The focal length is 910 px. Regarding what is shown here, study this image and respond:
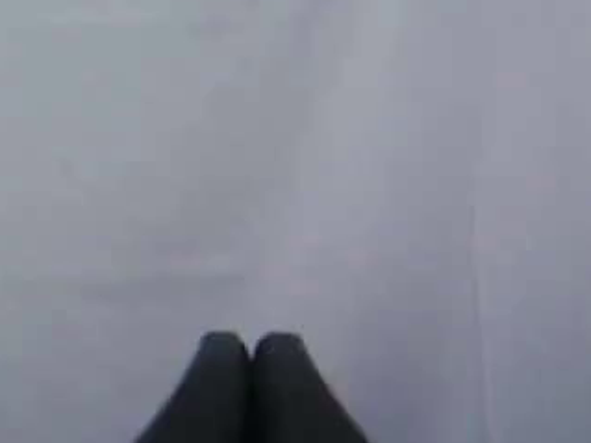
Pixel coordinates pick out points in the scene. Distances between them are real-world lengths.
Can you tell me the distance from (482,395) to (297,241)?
0.241m

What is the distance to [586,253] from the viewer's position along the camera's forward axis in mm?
882

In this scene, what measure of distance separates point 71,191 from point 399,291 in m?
0.344

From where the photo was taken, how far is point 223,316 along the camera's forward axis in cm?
93.9

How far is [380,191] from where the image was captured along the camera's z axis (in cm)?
90.7

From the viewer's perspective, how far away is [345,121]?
35.41 inches

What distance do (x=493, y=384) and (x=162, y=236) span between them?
1.166ft

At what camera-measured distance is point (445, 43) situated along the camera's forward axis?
2.844 feet

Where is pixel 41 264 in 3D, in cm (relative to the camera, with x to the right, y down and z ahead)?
(-25.4, 4.3, 90.3)

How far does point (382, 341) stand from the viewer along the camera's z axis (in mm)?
944

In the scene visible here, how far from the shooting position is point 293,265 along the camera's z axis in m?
0.937

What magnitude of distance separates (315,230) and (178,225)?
0.457ft

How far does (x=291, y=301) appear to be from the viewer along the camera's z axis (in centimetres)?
94.1

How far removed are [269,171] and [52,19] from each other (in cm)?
26.3

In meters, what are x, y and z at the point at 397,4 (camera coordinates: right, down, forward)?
(0.095, -0.202, 0.851)

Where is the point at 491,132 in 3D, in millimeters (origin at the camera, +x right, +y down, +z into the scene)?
(185, -85, 877)

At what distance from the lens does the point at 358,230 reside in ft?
3.022
